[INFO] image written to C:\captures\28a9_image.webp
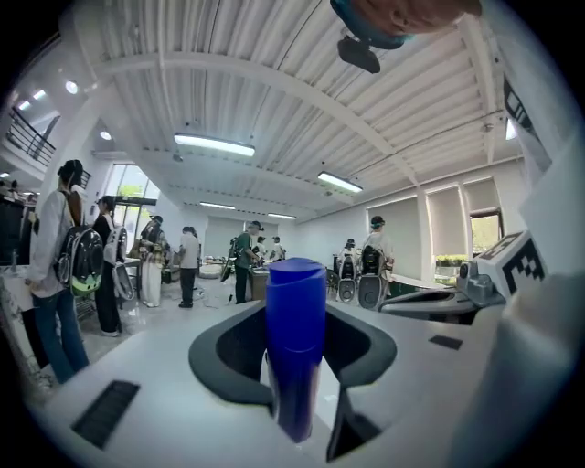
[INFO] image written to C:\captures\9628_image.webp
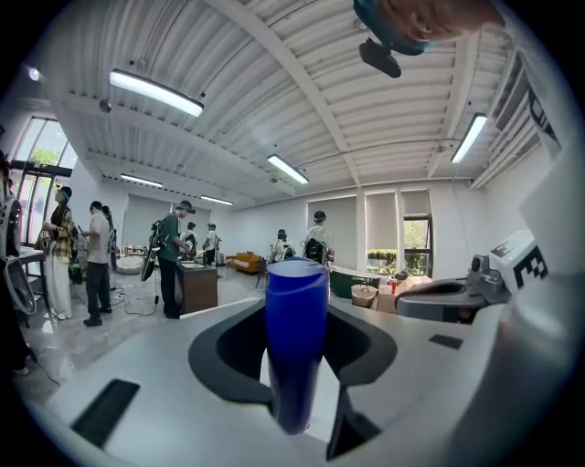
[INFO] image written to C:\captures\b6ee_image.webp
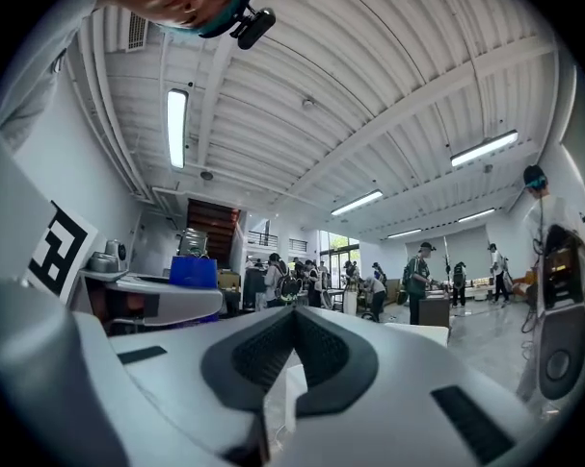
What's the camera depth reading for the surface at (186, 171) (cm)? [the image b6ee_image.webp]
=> 233cm
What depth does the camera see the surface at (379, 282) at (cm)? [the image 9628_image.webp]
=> 262cm
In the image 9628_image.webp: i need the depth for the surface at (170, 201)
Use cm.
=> 397cm
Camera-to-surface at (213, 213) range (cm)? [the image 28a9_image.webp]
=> 491cm
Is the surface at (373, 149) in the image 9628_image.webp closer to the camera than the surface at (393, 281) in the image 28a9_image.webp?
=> yes
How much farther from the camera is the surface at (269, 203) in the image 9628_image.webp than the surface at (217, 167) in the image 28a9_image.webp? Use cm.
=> 279cm
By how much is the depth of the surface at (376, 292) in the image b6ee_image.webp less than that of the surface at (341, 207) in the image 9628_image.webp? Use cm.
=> 66cm
